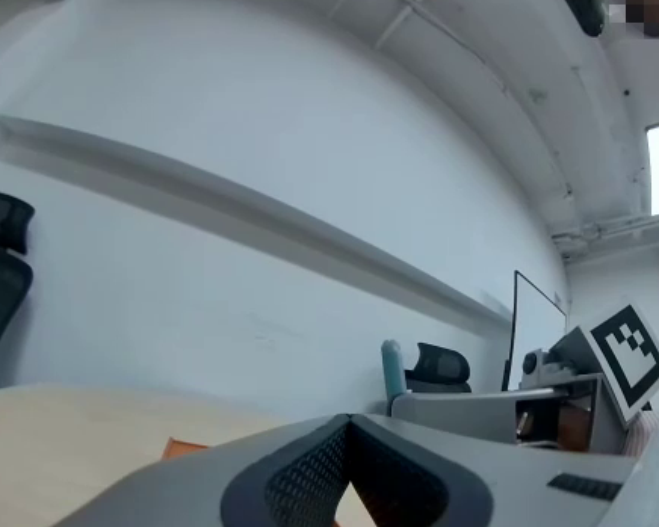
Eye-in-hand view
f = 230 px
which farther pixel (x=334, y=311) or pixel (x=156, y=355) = Pixel (x=334, y=311)
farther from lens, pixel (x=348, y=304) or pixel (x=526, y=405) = Pixel (x=348, y=304)
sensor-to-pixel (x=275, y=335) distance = 83.0 cm
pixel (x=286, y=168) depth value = 84.3 cm
